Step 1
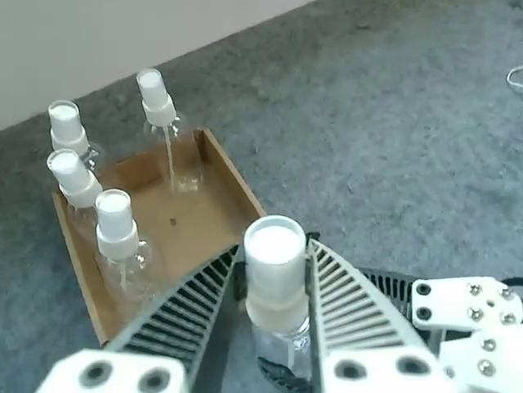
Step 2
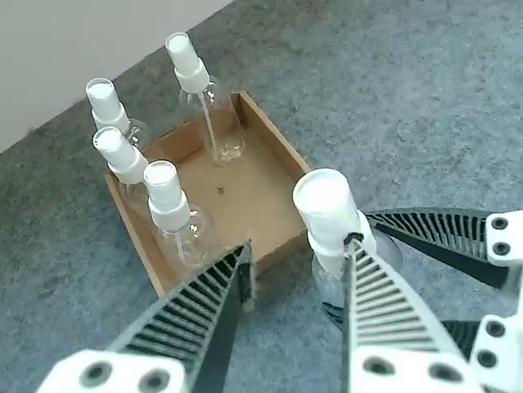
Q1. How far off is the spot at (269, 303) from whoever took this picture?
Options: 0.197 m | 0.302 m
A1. 0.302 m

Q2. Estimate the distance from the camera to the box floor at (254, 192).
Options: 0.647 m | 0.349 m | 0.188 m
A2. 0.349 m

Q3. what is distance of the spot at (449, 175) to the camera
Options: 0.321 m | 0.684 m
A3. 0.321 m

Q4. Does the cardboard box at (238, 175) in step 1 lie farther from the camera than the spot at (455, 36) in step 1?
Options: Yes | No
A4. No

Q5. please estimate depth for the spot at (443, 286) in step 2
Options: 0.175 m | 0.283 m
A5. 0.283 m

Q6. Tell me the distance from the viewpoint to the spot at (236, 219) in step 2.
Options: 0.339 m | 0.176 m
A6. 0.339 m

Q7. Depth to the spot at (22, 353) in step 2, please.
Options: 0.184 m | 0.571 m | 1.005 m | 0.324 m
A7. 0.324 m

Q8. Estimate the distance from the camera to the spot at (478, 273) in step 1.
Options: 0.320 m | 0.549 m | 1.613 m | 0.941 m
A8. 0.320 m

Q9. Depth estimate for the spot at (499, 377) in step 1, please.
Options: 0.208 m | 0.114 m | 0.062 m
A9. 0.114 m

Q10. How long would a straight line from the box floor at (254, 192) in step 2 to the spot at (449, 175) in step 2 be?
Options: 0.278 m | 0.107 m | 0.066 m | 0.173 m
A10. 0.173 m

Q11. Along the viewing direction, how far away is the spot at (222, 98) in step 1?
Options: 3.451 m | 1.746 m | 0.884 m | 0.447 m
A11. 0.447 m

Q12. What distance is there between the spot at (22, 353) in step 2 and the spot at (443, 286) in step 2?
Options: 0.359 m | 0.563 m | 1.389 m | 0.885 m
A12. 0.359 m

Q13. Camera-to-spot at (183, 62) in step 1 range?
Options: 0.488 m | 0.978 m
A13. 0.488 m

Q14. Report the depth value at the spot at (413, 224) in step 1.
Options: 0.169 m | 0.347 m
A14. 0.347 m

